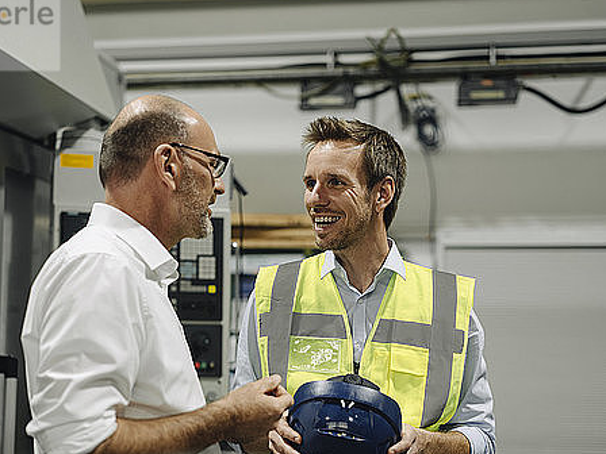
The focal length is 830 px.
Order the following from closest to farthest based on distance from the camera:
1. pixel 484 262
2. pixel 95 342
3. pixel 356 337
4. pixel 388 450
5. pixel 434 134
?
1. pixel 95 342
2. pixel 388 450
3. pixel 356 337
4. pixel 484 262
5. pixel 434 134

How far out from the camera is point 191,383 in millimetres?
1404

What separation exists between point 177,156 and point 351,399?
0.57 meters

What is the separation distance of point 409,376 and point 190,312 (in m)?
1.18

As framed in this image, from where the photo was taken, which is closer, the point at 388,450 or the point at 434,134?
the point at 388,450

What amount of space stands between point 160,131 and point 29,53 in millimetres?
852

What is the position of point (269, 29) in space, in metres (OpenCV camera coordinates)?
(-0.17, -1.01, 4.25)

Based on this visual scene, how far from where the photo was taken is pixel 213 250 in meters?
2.88

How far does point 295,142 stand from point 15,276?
6.19 ft

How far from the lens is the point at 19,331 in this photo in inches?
104

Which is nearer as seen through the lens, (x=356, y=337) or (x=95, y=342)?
(x=95, y=342)

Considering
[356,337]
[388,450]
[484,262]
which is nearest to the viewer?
[388,450]

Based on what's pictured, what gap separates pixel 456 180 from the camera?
4.12 metres

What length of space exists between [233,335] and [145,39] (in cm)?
178

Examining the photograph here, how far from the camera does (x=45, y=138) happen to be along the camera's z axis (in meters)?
2.81

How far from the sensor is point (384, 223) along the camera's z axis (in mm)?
2144

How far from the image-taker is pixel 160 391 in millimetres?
1337

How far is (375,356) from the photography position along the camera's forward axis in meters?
1.90

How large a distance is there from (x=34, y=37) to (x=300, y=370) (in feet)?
3.75

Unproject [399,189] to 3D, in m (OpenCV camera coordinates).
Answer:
(0.25, -0.10, 2.15)

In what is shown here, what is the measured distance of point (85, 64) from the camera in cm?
260

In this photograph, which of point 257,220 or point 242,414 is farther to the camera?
point 257,220

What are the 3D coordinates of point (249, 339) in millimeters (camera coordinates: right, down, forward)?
(-130, 276, 2015)
